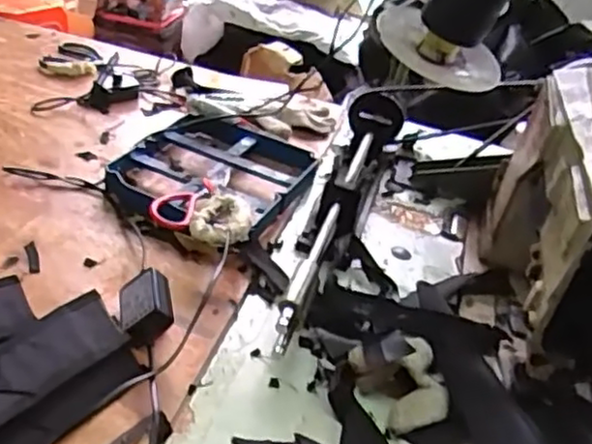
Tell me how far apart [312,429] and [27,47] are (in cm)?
93.7

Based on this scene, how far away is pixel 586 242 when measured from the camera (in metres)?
0.55

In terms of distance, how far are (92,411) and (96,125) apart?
548mm

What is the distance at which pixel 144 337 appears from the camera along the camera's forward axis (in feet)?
2.02

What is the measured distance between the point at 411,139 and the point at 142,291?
0.55 meters

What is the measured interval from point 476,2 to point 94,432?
0.50 meters

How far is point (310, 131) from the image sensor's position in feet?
3.56

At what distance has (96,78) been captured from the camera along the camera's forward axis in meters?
1.09

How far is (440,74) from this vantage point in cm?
65.7

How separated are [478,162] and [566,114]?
260 millimetres

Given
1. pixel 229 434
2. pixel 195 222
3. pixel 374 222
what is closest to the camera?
pixel 229 434

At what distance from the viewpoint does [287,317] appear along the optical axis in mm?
639

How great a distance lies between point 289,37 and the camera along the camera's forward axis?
211.5cm

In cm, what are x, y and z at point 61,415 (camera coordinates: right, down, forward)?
(-19.4, 16.2, 53.4)

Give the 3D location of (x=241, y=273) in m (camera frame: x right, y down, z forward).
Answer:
(-0.063, 0.058, 0.756)

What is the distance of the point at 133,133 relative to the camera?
1000mm

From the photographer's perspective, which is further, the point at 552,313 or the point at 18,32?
the point at 18,32

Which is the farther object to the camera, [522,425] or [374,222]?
[374,222]

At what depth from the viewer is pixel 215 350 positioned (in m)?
0.66

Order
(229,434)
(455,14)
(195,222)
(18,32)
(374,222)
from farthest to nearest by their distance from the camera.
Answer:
1. (18,32)
2. (374,222)
3. (195,222)
4. (455,14)
5. (229,434)

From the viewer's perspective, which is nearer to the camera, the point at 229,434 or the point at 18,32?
the point at 229,434

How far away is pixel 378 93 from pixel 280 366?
1.660 feet

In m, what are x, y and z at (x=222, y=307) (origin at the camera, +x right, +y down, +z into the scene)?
(-0.078, 0.090, 0.709)
